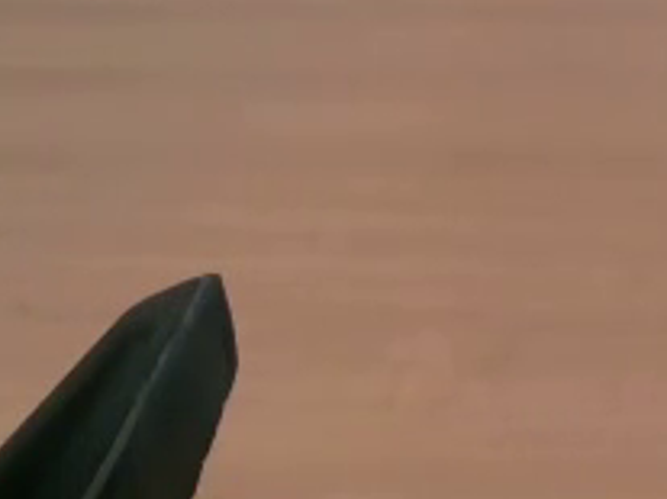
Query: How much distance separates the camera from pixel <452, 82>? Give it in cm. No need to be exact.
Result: The depth is 68 cm.
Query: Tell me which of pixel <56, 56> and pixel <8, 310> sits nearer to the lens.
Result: That's pixel <8, 310>.
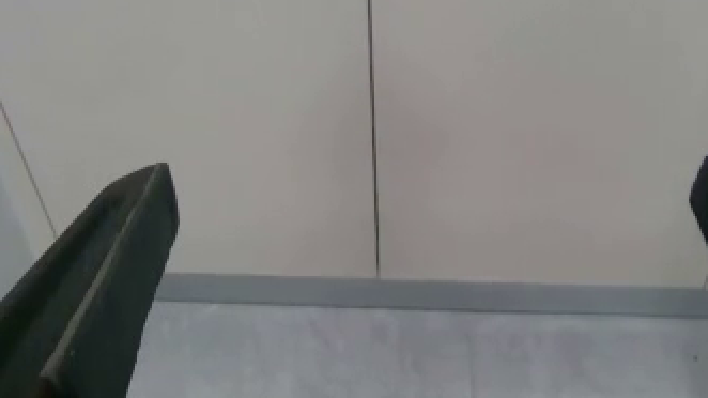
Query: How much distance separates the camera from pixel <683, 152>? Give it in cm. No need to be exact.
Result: The depth is 77 cm.
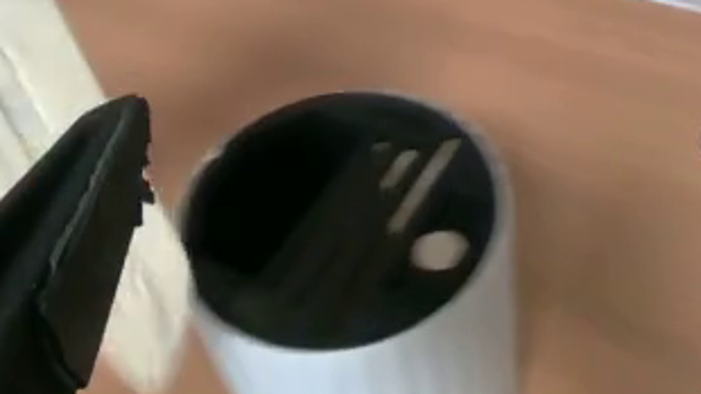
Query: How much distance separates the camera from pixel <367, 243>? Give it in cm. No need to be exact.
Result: The depth is 31 cm.
